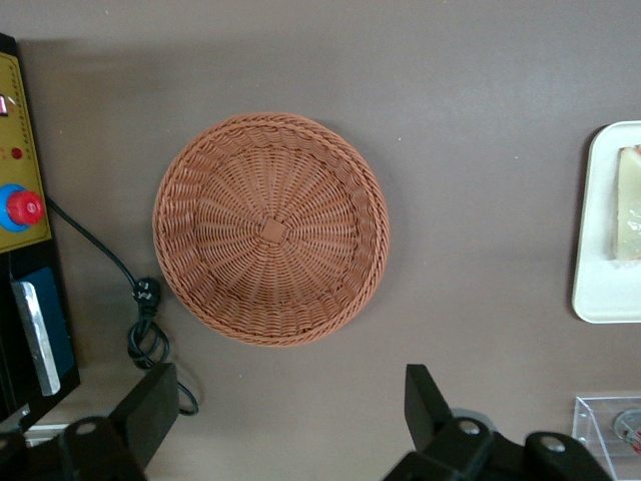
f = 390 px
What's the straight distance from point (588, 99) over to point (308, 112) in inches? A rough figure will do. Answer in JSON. {"value_in": 14}
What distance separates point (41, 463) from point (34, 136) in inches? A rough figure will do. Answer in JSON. {"value_in": 22}
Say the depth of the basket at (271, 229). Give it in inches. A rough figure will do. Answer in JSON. {"value_in": 20}
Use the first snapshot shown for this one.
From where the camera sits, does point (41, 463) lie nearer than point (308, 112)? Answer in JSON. {"value": true}
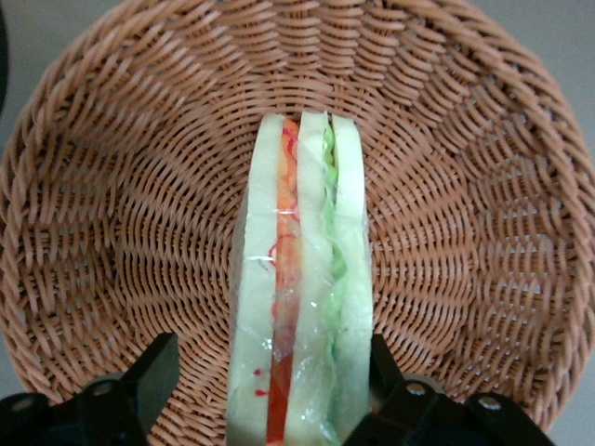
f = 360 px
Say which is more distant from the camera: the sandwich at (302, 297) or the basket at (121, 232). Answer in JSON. {"value": "basket"}
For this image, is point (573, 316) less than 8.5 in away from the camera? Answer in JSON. {"value": true}
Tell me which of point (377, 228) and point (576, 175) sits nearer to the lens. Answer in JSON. {"value": "point (576, 175)"}
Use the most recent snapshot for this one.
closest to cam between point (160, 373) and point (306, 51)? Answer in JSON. {"value": "point (160, 373)"}
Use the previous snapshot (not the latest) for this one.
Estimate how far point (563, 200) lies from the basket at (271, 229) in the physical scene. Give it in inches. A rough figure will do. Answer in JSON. {"value_in": 15}
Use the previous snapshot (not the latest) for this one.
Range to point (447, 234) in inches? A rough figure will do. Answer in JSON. {"value_in": 20}
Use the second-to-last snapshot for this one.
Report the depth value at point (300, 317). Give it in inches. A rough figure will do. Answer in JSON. {"value_in": 21}
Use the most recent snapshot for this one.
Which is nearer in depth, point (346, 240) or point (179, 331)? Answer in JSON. {"value": "point (346, 240)"}
